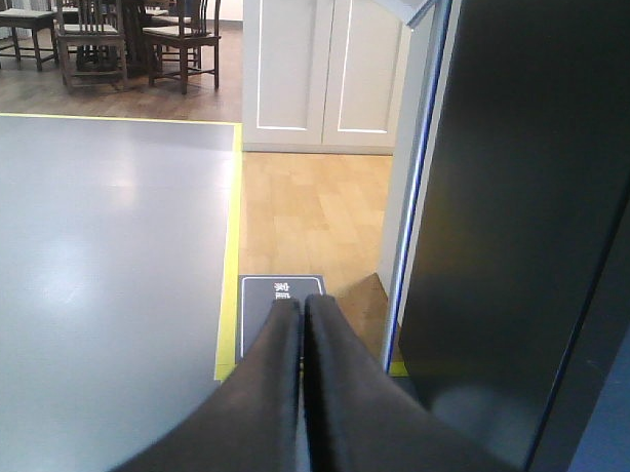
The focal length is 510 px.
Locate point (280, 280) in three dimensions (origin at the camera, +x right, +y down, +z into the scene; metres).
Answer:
(-0.120, 0.156, 1.773)

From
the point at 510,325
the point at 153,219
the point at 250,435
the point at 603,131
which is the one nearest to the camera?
the point at 250,435

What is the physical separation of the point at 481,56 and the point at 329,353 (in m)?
0.97

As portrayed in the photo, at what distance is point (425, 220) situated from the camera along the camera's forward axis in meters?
1.26

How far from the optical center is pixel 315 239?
82.77 inches

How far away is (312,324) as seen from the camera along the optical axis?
108mm

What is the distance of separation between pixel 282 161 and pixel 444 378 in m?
1.98

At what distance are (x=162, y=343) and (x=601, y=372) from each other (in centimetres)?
118.3

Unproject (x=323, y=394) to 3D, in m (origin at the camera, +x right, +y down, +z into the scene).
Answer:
(0.001, 0.026, 0.087)

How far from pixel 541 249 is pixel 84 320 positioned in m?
1.32

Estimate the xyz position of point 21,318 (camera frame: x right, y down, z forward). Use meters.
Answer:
(-0.883, 0.248, 1.535)

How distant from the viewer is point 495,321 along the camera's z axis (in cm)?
89.1

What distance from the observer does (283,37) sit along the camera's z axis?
8.409 feet

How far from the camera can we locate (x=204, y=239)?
2038 millimetres

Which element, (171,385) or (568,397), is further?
(171,385)

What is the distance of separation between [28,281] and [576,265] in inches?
65.09

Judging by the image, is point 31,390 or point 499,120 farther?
point 31,390

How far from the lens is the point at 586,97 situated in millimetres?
656

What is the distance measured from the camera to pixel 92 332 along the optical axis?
150.6 centimetres

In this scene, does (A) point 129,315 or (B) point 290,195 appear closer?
(A) point 129,315

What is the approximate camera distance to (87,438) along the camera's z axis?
1.19m

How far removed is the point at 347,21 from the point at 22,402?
2.15m

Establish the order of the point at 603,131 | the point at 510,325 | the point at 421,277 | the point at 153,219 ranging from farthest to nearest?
the point at 153,219, the point at 421,277, the point at 510,325, the point at 603,131
